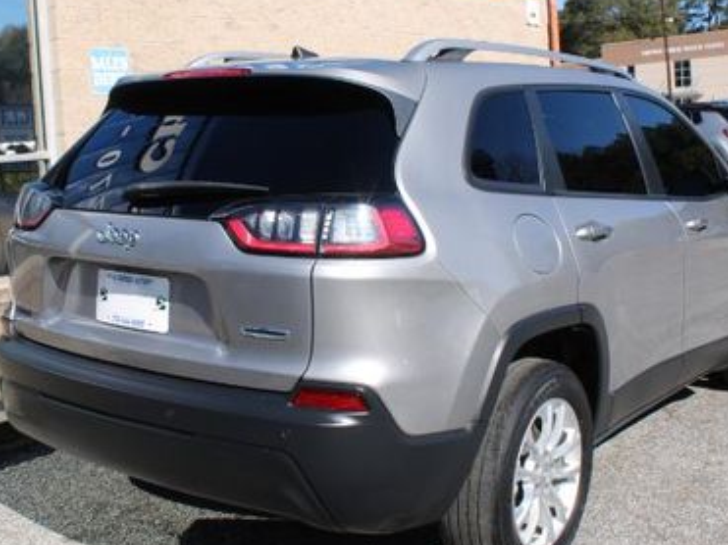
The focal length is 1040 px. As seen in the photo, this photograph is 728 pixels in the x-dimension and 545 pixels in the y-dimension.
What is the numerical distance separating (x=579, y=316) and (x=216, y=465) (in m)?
1.40

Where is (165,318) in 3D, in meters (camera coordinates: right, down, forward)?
(-0.61, 0.14, 3.17)

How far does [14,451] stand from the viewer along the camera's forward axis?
5.09 m

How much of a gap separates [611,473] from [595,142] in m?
1.47

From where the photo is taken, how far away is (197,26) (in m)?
8.90

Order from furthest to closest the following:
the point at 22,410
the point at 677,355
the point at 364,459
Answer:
the point at 677,355 → the point at 22,410 → the point at 364,459

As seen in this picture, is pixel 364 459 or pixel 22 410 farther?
pixel 22 410

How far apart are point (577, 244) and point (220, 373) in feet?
4.62

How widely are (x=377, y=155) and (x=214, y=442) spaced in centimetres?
97

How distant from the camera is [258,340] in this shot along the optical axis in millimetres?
2993

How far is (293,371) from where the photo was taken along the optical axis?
294 cm

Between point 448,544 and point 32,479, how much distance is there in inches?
85.3

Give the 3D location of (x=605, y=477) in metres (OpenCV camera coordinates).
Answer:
(1.03, 0.88, 4.61)

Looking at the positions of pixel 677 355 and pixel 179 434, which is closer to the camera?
pixel 179 434

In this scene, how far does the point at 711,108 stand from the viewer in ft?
74.2

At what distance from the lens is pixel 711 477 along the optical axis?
4616mm

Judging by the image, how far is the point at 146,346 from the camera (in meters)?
3.20

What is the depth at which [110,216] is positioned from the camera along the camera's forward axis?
333 cm

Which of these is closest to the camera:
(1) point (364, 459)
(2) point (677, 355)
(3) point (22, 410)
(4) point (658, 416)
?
(1) point (364, 459)

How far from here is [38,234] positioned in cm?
359

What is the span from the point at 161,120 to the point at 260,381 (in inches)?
41.8

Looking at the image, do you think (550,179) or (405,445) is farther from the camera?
(550,179)

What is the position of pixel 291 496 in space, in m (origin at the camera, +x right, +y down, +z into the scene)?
(-0.21, 0.63, 2.97)
